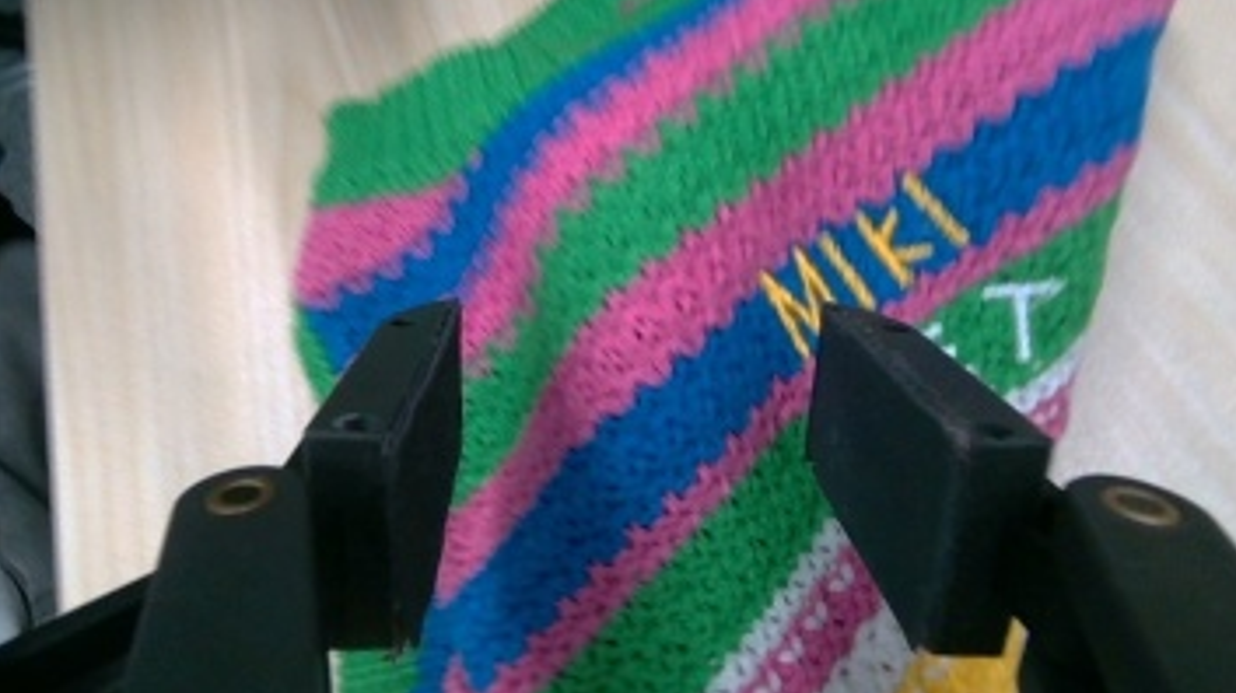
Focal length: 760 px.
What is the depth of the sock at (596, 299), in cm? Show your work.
True size ≈ 13.2 cm
Edges: (302, 299), (1094, 299)
Apparent size = 1094 - 302 = 792 px
Distance = focal length · true size / apparent size = 760 · 13.2 / 792 = 12.7 cm
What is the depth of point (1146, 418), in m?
0.12
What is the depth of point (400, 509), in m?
0.07
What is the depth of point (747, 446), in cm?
10.3
